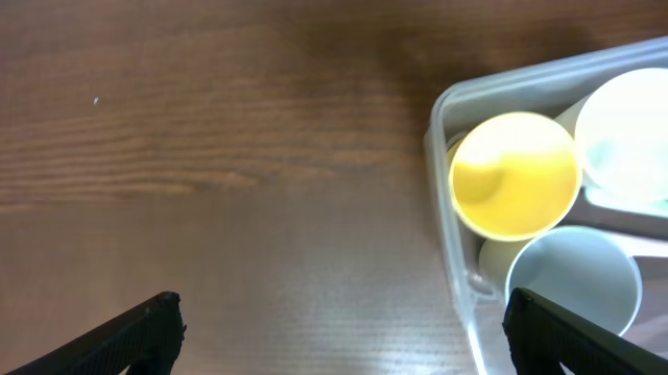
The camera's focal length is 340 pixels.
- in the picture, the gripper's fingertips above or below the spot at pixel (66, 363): Above.
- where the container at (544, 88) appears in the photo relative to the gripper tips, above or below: Above.
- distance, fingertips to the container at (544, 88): 18.9 cm.
